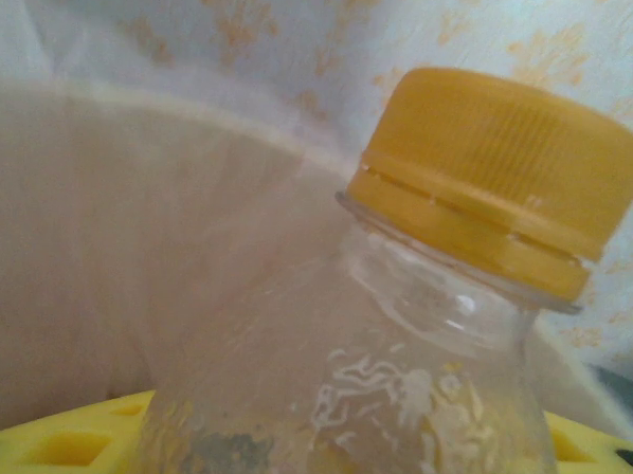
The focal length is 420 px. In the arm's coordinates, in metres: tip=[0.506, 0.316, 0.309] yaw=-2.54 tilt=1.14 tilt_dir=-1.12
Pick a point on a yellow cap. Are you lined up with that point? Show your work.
Yellow cap: pixel (485, 177)
Spot straight below the gripper: (300, 402)
Gap right in the image ≈ 0.011 m
Gap up in the image ≈ 0.018 m
Image right, in the arm's axes = (cos(yaw), sin(yaw)) = (cos(-2.54), sin(-2.54)) = (-0.824, -0.566)
Image up, in the arm's axes = (-sin(yaw), cos(yaw)) = (0.566, -0.824)
Move = gap right * image right + gap up * image up = 0.011 * (-0.824, -0.566) + 0.018 * (0.566, -0.824) = (0.001, -0.021) m
Goal = tip + move = (0.506, 0.316) + (0.001, -0.021) = (0.507, 0.295) m
Distance to move = sqrt(0.001^2 + (-0.021)^2) = 0.021 m
Lined up (within 0.02 m)? 0.021 >= 0.02, so no
